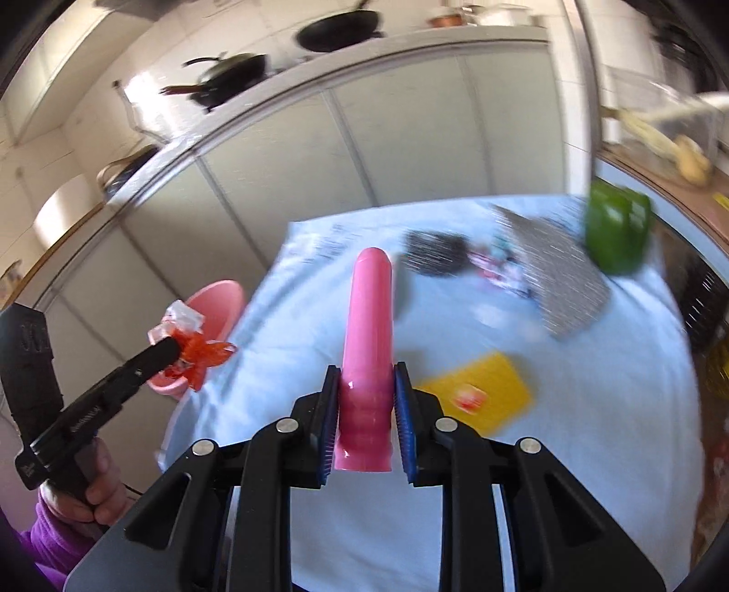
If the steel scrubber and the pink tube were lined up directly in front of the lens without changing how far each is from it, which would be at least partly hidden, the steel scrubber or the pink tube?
The steel scrubber
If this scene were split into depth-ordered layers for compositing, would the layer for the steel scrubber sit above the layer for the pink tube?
No
